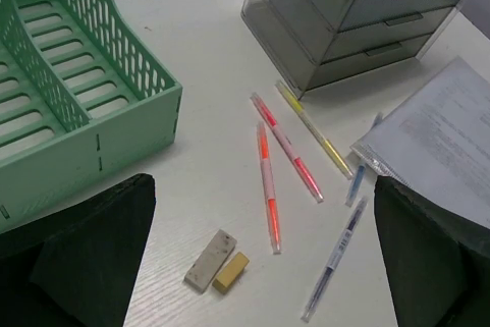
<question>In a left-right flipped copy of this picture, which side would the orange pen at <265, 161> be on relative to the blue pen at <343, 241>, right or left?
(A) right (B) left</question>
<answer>A</answer>
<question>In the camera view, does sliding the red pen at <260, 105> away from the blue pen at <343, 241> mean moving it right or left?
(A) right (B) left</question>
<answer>B</answer>
